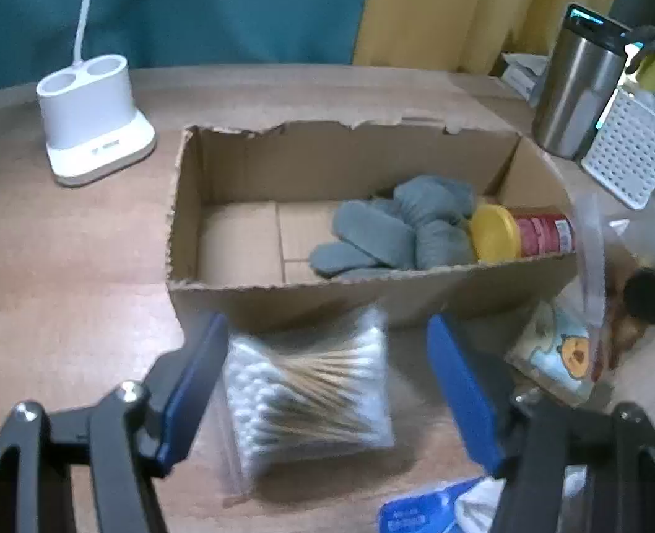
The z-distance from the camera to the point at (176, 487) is 15.4 cm.
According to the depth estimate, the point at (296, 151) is 24.4 cm from the camera.
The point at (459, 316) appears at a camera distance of 22.9 cm.
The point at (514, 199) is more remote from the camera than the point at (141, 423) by 21.5 cm.
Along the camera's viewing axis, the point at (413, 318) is 21.7 cm out.
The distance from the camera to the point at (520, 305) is 24.0 cm.
